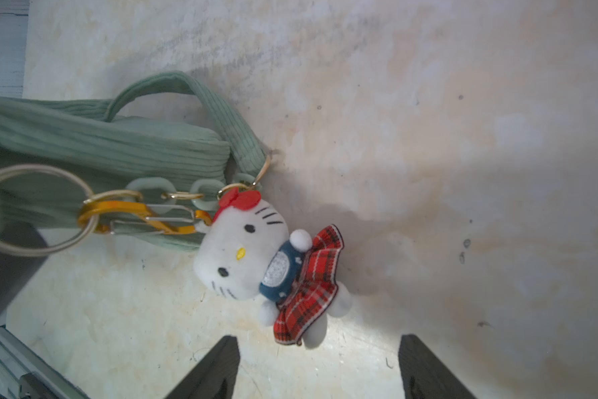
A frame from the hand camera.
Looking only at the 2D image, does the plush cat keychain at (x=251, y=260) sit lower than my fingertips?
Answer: no
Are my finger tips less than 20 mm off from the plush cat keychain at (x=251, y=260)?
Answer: no
